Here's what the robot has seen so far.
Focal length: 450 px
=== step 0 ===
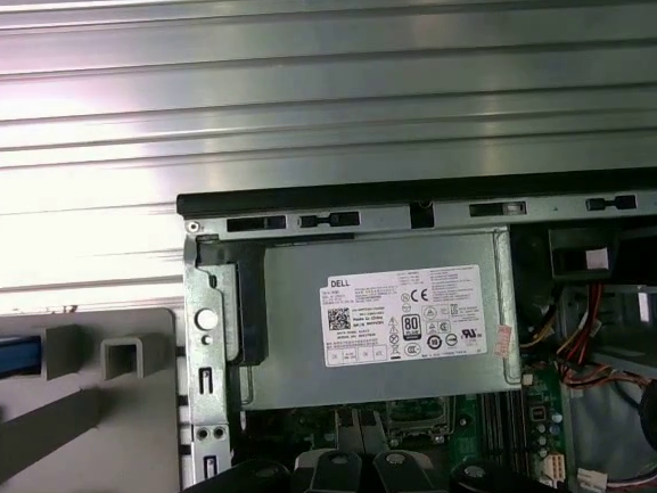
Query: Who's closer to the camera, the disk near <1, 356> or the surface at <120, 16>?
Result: Going with the disk near <1, 356>.
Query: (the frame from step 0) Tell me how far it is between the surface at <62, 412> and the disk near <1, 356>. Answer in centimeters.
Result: Looks like 5.6 cm.
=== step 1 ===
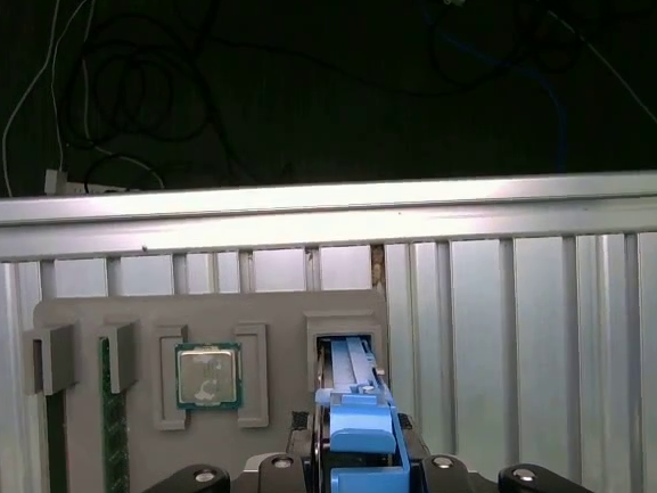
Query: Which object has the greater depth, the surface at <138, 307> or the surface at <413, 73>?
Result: The surface at <413, 73> is the farther one.
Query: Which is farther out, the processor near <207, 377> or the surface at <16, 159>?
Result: Probably the surface at <16, 159>.
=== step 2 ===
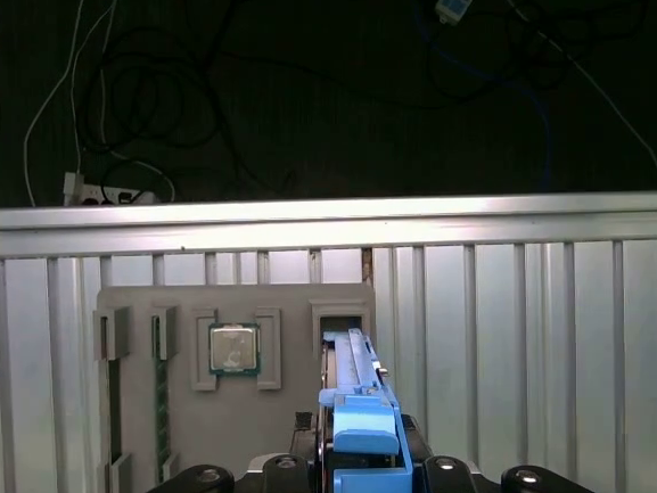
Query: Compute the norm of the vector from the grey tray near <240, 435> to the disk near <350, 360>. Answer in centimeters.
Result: That's roughly 17.4 cm.
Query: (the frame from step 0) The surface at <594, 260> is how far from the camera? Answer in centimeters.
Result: About 22.2 cm from the camera.
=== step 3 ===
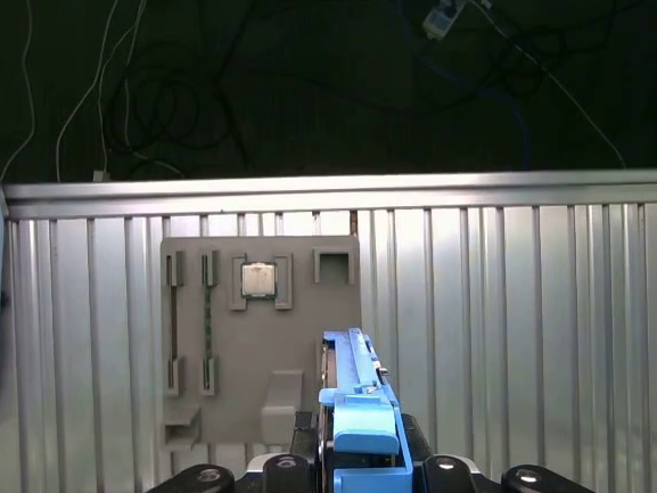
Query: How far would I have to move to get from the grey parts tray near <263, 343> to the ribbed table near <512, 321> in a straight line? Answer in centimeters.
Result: Best guess: 27.1 cm.
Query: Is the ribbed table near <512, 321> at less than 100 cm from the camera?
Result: yes
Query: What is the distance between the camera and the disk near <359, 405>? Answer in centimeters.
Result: The depth is 13.5 cm.
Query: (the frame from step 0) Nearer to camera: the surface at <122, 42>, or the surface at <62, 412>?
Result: The closer one is the surface at <62, 412>.
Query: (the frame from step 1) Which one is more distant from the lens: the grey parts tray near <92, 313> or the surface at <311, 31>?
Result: The surface at <311, 31> sits farther back.
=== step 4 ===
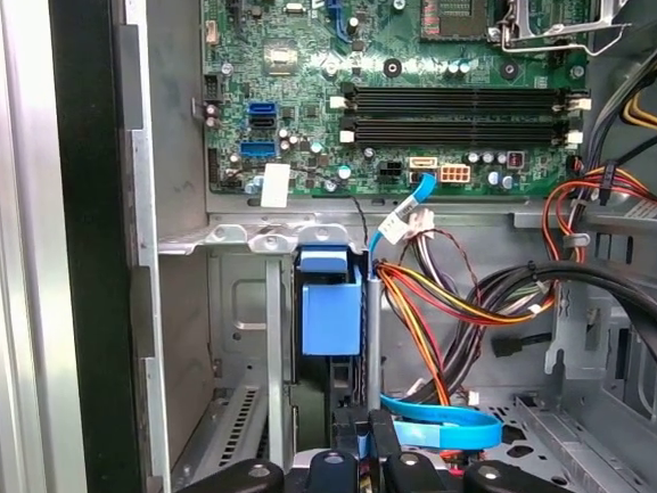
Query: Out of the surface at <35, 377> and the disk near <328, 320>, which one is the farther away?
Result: I think the surface at <35, 377>.
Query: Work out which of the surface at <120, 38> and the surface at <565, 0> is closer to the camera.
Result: Pretty sure it's the surface at <120, 38>.
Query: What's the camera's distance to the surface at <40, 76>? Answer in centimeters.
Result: The camera is 31.0 cm from the surface at <40, 76>.
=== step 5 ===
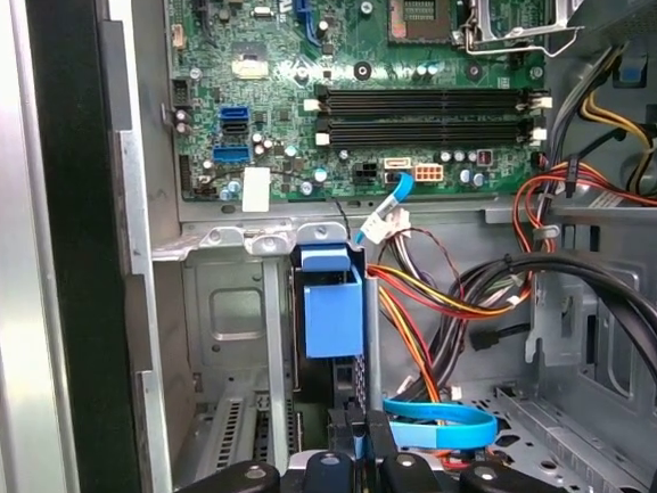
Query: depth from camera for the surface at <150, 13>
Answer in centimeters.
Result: 25.9 cm, roughly.
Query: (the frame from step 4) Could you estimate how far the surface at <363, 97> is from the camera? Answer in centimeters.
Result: Estimated at 29.0 cm.
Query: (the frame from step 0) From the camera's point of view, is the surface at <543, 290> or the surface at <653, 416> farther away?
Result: That's the surface at <543, 290>.
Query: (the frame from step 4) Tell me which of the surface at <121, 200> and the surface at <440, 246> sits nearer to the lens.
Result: The surface at <121, 200> is the nearer one.
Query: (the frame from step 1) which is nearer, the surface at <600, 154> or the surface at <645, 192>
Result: The surface at <645, 192> is closest.
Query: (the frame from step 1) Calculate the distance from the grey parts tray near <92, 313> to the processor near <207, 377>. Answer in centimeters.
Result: About 7.8 cm.
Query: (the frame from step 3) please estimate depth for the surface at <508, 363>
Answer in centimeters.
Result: That's 48.7 cm.
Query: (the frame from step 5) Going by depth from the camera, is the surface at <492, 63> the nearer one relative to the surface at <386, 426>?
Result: no
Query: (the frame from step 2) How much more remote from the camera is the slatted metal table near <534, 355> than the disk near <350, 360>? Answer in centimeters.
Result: It's 14.6 cm farther away.
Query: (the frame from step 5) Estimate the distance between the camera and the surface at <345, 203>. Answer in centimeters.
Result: 31.1 cm, roughly.
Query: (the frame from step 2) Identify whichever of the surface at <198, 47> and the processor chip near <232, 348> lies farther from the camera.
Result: The surface at <198, 47> is deeper.
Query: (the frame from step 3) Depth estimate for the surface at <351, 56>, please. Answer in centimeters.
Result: The camera is 132.4 cm from the surface at <351, 56>.
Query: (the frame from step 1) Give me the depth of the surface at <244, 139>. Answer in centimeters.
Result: 109.8 cm from the camera.
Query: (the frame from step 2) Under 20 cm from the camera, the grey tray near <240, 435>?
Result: no
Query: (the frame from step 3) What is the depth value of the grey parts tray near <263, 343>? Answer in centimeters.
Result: Roughly 46.8 cm.
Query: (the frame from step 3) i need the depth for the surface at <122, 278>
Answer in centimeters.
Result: 47.6 cm, roughly.
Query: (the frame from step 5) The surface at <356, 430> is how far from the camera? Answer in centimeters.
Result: It's roughly 14.3 cm from the lens.
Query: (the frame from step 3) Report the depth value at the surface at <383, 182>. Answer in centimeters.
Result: 48.5 cm, roughly.
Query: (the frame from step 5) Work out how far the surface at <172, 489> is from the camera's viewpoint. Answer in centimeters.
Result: Estimated at 15.3 cm.
